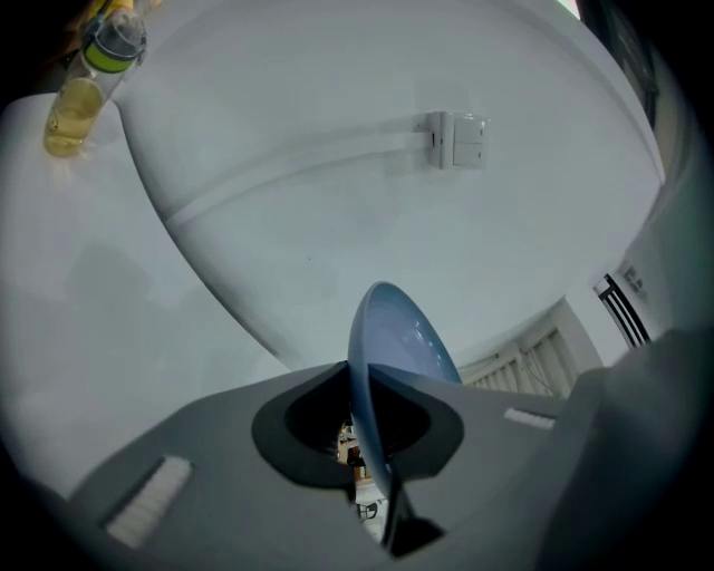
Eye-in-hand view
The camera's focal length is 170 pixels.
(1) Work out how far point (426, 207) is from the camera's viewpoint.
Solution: ~11.3 inches
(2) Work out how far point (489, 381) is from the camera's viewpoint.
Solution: ~74.9 inches
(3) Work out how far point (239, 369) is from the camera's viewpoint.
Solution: ~12.6 inches
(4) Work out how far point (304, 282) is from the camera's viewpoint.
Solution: ~15.5 inches
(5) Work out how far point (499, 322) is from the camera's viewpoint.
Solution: ~29.8 inches
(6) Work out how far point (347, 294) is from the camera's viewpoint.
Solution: ~17.4 inches
